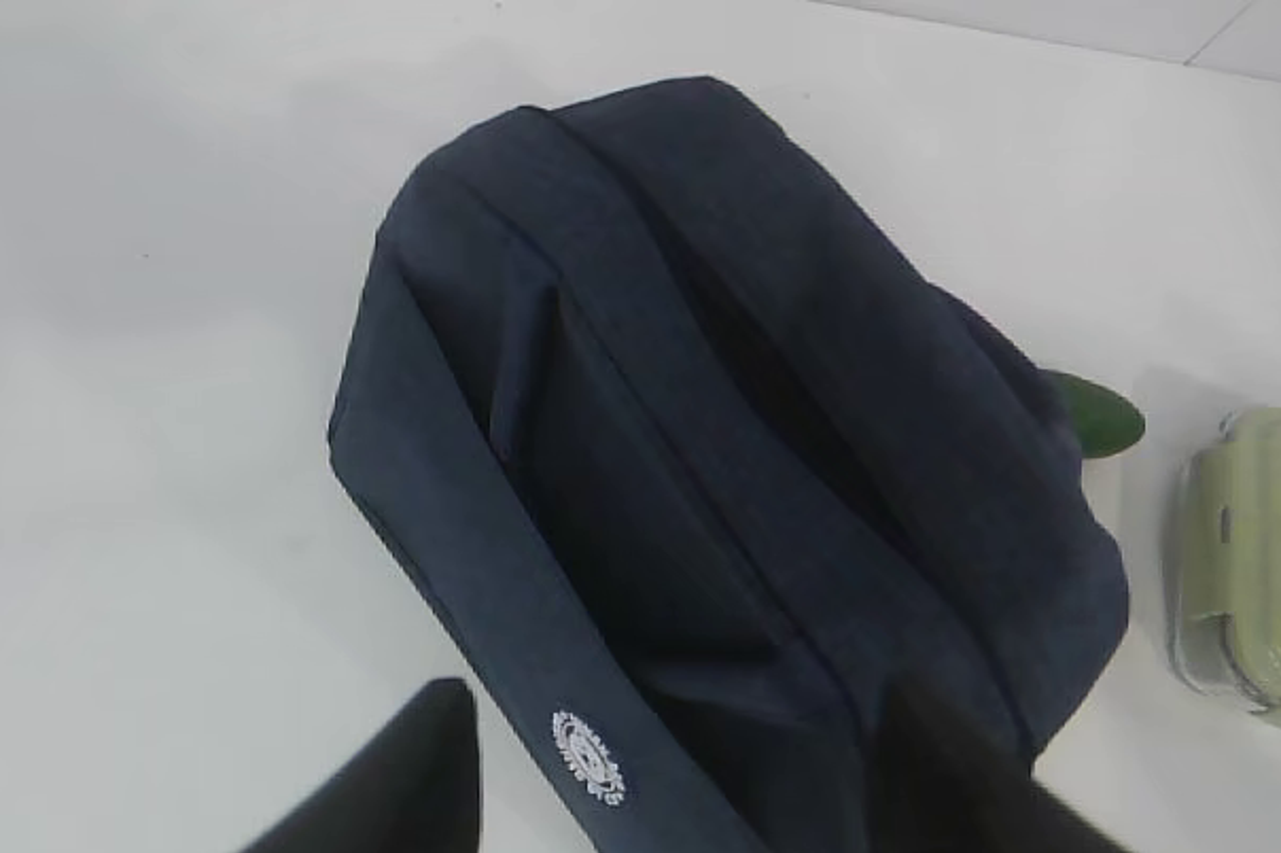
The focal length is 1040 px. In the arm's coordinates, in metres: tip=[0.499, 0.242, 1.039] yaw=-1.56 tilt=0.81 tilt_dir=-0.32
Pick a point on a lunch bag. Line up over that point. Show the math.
Lunch bag: pixel (711, 457)
Spot straight below the gripper: (413, 849)
Offset right in the picture ≈ 0.036 m
Offset up in the picture ≈ 0.074 m
Picture right, in the arm's axes = (cos(yaw), sin(yaw)) = (cos(-1.56), sin(-1.56)) = (0.011, -1.000)
Picture up, in the arm's axes = (-sin(yaw), cos(yaw)) = (1.000, 0.011)
Move = offset right × picture right + offset up × picture up = 0.036 × (0.011, -1.000) + 0.074 × (1.000, 0.011) = (0.074, -0.035) m
Goal = tip + move = (0.499, 0.242) + (0.074, -0.035) = (0.573, 0.207) m
Distance to move = √(0.074² + (-0.035)²) = 0.082 m
Lined up before the move (within 0.02 m)? 0.082 ≥ 0.02, so no
